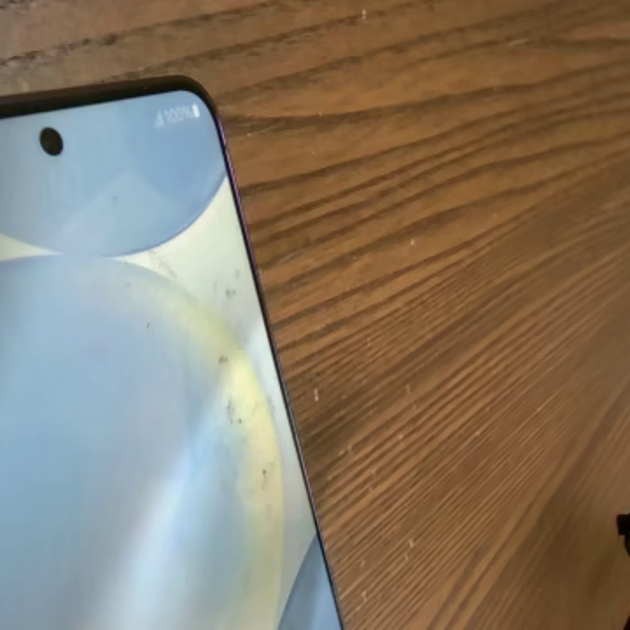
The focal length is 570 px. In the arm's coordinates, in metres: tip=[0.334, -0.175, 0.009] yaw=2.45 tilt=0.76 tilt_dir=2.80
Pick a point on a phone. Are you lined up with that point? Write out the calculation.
Phone: pixel (35, 471)
Where the gripper would land if lowered straight down: (233, 460)
Offset right in the image ≈ -0.037 m
Offset up in the image ≈ 0.012 m
Image right, in the arm's axes = (cos(yaw), sin(yaw)) = (cos(2.45), sin(2.45)) = (-0.770, 0.638)
Image up, in the arm's axes = (-sin(yaw), cos(yaw)) = (-0.638, -0.770)
Move = offset right × image right + offset up × image up = -0.037 × (-0.770, 0.638) + 0.012 × (-0.638, -0.770) = (0.021, -0.033) m
New position = tip + move = (0.334, -0.175) + (0.021, -0.033) = (0.355, -0.208) m
Length of the move = √(0.021² + (-0.033)²) = 0.039 m
Lined up (within 0.02 m)? 0.039 ≥ 0.02, so no
